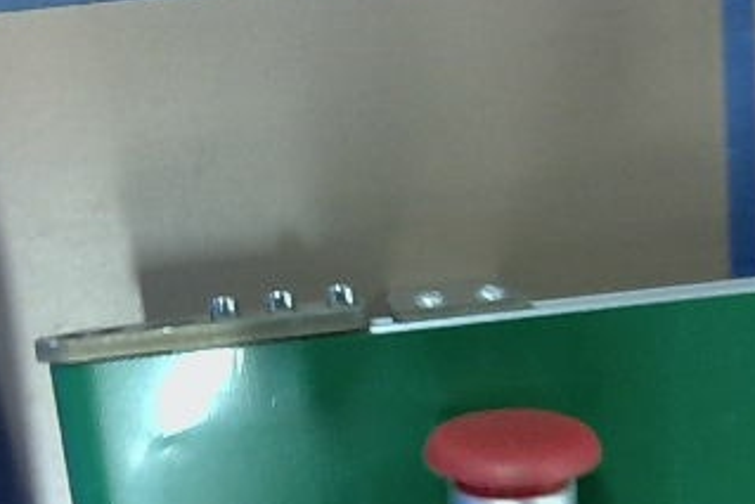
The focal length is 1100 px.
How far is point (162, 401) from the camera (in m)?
0.264
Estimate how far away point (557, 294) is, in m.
0.329
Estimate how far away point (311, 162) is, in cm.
32.3
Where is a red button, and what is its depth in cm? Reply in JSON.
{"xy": [507, 455], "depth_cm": 25.3}
